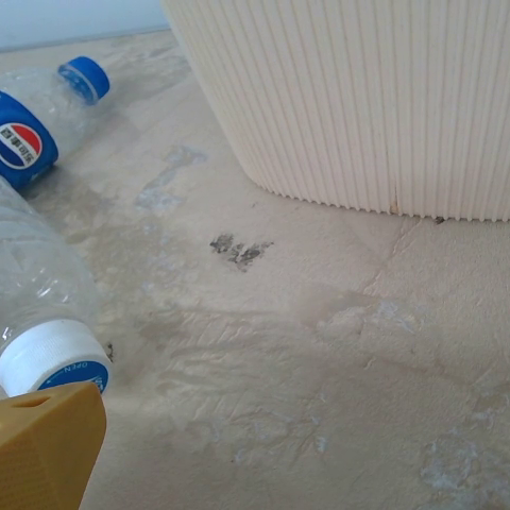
Input: For the Pepsi bottle @ (x=20, y=133) and the ribbed bin @ (x=419, y=96), which is farther from the gripper's fingertips?
Output: the Pepsi bottle
Input: Which way do we move the white-capped bottle @ (x=36, y=287) to line it up with the gripper, right or left in the photo?
Output: right
Input: Imagine the robot picked up the Pepsi bottle @ (x=20, y=133) and placed it at the white-capped bottle @ (x=36, y=287). Would it have moved the object closer to the camera or farther from the camera?
Output: closer
Input: Toward the white-capped bottle @ (x=36, y=287) in the image: is the Pepsi bottle @ (x=20, y=133) moved up or down?
Output: down
